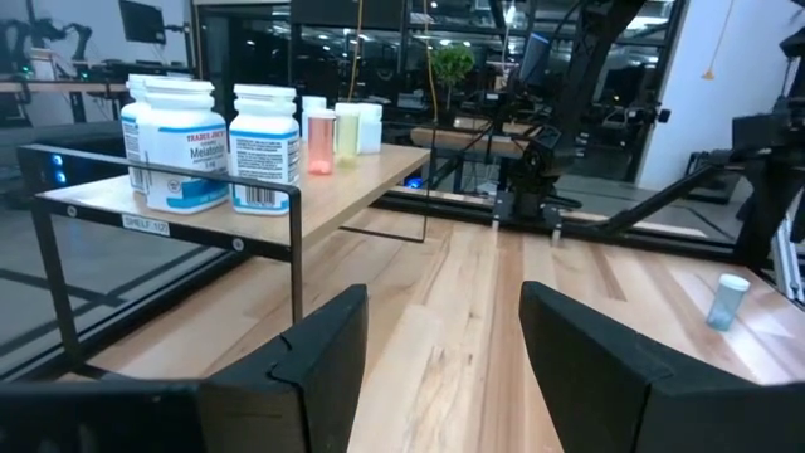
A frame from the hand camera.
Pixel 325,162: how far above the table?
16.0cm
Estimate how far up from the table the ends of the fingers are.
19.3cm
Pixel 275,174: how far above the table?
18.0cm
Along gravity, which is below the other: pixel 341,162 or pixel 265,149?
Pixel 341,162
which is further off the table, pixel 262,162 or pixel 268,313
Pixel 262,162
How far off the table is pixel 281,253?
14.5cm
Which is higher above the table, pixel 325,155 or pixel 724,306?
Pixel 325,155
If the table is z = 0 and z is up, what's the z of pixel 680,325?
0.0cm
